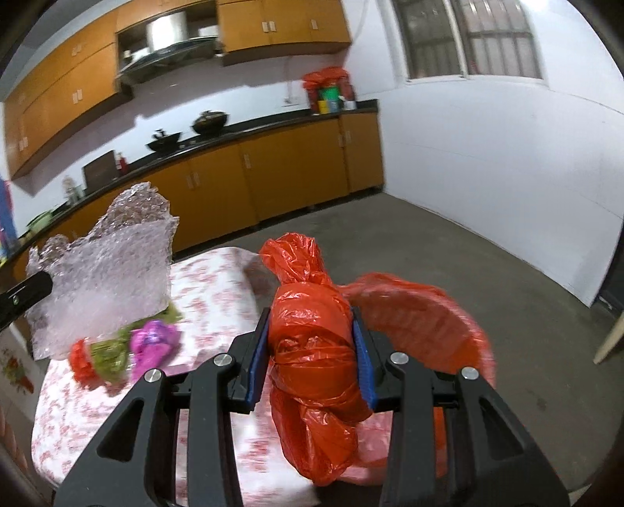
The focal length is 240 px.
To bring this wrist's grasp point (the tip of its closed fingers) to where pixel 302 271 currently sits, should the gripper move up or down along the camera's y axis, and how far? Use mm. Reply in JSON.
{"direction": "up", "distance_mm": 27}

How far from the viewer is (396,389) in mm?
64

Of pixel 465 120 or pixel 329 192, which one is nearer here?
pixel 465 120

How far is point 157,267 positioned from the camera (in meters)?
0.156

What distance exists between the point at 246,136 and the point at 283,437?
171.7 centimetres

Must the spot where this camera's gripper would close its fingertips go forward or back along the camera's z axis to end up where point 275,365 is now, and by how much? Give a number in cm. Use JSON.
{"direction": "back", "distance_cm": 3.6}

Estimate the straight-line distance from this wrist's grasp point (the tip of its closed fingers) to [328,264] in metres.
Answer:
1.182

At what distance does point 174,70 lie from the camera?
138.3 centimetres

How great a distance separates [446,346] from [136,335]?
45.1 cm

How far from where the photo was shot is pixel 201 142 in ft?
4.886

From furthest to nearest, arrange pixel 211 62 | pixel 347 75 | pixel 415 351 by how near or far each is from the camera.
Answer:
pixel 347 75 → pixel 211 62 → pixel 415 351

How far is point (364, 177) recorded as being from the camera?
1950 mm

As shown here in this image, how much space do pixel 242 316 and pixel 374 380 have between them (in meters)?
0.325

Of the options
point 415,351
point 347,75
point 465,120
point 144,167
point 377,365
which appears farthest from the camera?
point 347,75

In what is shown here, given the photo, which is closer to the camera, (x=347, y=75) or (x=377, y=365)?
(x=377, y=365)

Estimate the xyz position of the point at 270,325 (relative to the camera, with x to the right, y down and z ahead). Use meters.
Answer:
(-0.018, 0.031, 0.101)

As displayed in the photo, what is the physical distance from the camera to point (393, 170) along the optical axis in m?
1.863

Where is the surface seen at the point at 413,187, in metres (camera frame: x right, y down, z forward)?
(0.795, -0.519, 1.716)

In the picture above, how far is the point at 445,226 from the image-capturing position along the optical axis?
1.414 m

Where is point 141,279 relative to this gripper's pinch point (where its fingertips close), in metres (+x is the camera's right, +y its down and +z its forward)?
(-0.128, -0.018, 0.017)

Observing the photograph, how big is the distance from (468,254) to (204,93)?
2355 mm

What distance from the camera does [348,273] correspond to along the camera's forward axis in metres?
1.210

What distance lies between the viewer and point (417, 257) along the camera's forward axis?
3.975 feet

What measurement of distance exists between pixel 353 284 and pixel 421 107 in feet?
5.095

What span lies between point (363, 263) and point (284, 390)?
120.5cm

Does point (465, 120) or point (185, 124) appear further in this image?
point (185, 124)

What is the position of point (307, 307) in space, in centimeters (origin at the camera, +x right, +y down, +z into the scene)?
(-0.2, 2.3, 10.1)
